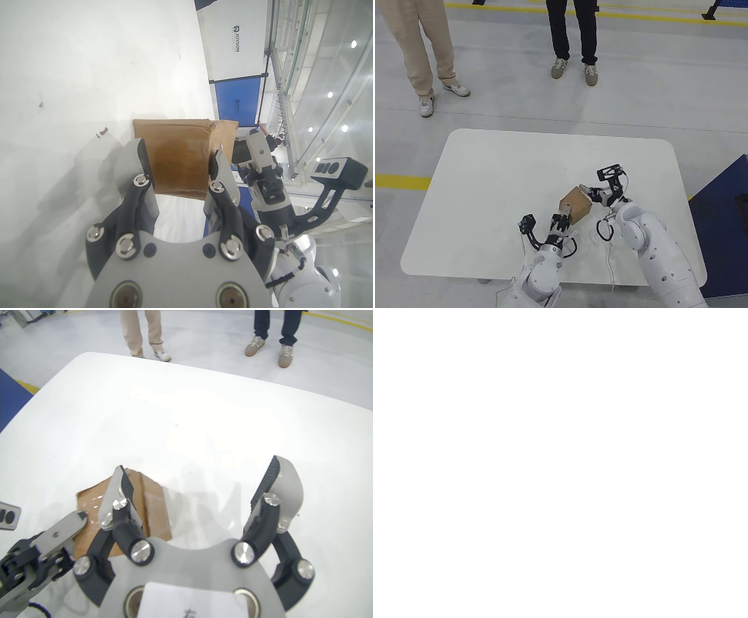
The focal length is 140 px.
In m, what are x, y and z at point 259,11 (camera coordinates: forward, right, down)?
(1.900, 1.177, -2.125)

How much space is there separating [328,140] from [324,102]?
4.539 feet

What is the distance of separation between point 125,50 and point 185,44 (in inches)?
7.17

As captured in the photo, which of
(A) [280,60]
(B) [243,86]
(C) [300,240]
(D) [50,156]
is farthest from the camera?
(A) [280,60]

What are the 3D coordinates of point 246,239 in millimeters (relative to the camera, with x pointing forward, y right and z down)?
(69, 33, 43)

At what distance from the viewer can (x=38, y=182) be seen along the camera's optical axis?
74 mm

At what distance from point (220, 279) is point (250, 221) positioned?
1.35 inches

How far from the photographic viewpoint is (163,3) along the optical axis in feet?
0.58

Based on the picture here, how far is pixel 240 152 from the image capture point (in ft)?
0.93

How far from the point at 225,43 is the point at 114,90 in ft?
10.15

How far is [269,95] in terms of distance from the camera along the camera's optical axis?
5495 millimetres

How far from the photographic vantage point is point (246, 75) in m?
2.79

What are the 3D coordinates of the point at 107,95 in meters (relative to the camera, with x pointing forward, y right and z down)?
(0.113, -0.061, -0.048)

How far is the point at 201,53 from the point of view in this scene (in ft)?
1.16

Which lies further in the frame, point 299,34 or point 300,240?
point 299,34

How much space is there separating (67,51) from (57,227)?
0.11 meters

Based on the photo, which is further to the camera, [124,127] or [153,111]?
[153,111]

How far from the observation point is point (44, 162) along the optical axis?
76 millimetres

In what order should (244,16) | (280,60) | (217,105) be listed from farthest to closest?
(280,60)
(217,105)
(244,16)

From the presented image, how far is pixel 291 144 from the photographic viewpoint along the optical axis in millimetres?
5689

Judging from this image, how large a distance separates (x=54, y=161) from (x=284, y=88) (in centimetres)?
721.8

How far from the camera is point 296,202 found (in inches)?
210.44

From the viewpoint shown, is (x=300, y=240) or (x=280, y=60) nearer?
(x=300, y=240)
